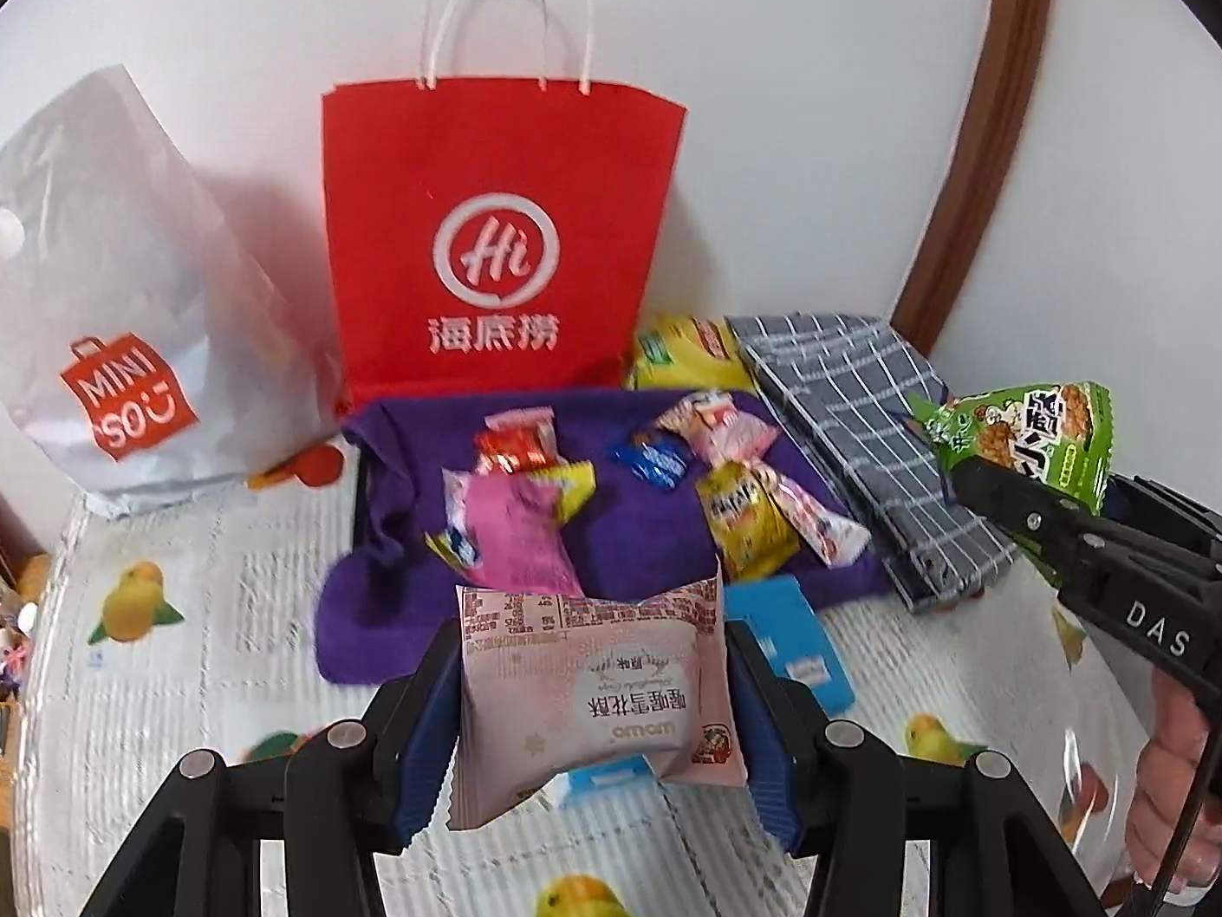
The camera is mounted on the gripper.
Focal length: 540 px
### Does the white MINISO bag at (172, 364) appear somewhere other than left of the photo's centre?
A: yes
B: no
B

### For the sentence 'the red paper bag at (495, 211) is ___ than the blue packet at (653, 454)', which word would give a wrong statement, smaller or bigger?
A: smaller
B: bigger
A

